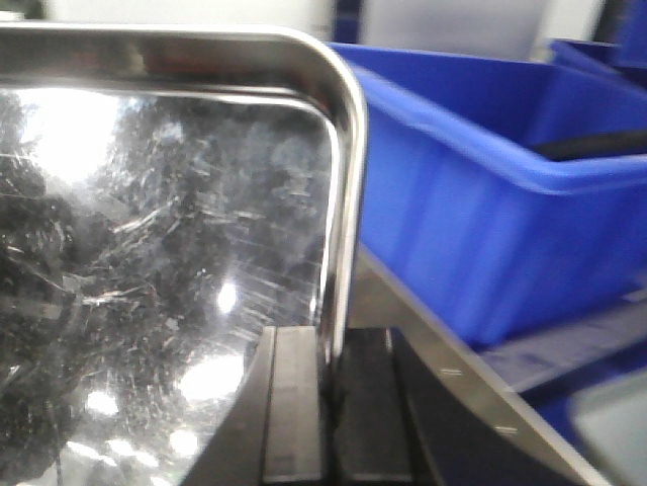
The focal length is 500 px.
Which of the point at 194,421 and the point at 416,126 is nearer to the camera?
the point at 194,421

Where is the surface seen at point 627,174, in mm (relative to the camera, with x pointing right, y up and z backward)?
(188, 32, -315)

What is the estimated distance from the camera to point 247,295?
0.495ft

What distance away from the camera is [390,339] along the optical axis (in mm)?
108

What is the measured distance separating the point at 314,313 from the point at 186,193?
0.055 metres

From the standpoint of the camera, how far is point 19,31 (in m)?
0.166

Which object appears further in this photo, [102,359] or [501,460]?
[102,359]

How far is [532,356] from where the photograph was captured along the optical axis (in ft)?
1.362

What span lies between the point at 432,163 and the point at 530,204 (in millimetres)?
89

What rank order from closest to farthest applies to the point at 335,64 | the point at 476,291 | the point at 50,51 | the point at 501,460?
the point at 501,460 < the point at 335,64 < the point at 50,51 < the point at 476,291

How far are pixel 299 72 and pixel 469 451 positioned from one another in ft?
0.387

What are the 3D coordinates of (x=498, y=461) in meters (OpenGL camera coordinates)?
(0.024, -0.032, -0.069)

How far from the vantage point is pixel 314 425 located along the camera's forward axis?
0.085m

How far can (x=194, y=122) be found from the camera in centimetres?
16.2

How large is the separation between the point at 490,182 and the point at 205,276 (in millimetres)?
253

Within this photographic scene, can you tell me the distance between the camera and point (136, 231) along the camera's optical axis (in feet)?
0.536

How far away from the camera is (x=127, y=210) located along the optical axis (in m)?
0.164

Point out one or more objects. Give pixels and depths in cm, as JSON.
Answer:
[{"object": "steel shelf", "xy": [435, 345], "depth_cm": 42.1}, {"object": "blue bin", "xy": [485, 203], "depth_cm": 36.3}, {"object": "silver tray", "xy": [153, 254], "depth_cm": 16.1}]
